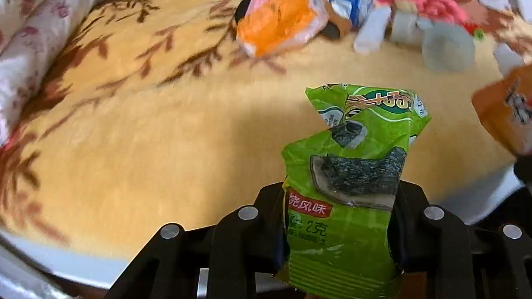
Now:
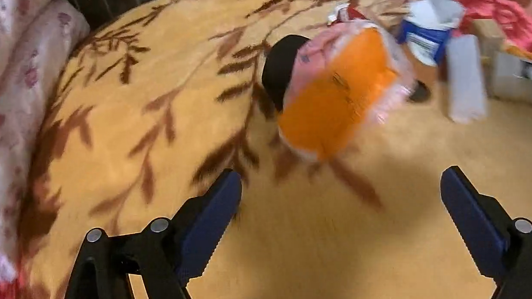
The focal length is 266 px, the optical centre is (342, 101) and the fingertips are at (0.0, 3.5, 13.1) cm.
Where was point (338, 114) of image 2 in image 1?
[272, 28]
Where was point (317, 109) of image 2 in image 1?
[259, 23]
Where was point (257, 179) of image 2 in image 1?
[217, 66]
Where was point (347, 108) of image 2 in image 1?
[278, 25]
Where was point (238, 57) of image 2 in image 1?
[223, 11]
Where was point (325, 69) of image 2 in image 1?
[267, 2]
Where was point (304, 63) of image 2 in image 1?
out of view
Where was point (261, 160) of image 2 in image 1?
[223, 58]
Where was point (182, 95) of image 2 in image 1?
[181, 28]
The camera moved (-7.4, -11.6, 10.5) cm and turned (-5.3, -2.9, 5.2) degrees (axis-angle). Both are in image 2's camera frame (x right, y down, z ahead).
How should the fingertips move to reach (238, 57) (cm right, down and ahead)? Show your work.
Match in image 1: (223, 11)
Lens distortion: too large to triangulate
Depth ≈ 28.5 cm
Right of the camera ≈ -12.0 cm
Down from the camera ≈ -5.1 cm
From the fingertips = (right, down, depth) - fingertips = (-12.0, -5.1, 28.5) - (0.0, 3.5, 13.1) = (-12.0, -8.6, 15.4) cm
If I closed now, would that point be between the fingertips? no
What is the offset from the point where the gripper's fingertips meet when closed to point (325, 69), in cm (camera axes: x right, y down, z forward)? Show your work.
Match in image 1: (267, 2)
Lens distortion: too large to triangulate
Depth ≈ 17.8 cm
Right of the camera = (x - centre x) × depth / focal length = (325 - 342) × 17.8 / 266 = -1.1 cm
Down from the camera = (y - centre y) × depth / focal length = (69 - 101) × 17.8 / 266 = -2.1 cm
From the fingertips = (right, down, depth) - fingertips = (-1.1, -2.1, 17.8) - (0.0, 3.5, 13.1) = (-1.1, -5.6, 4.7) cm
If I closed now, would that point be between the fingertips? no
